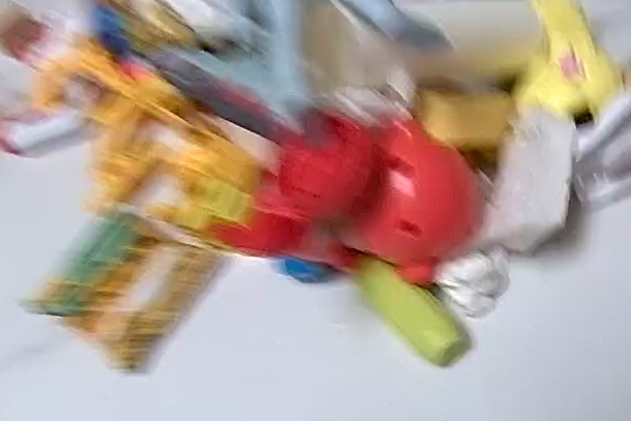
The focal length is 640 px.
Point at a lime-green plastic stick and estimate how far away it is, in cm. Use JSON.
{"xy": [422, 320], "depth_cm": 23.4}
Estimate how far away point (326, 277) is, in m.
0.27
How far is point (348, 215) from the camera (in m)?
0.22
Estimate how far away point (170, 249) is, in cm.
28.3
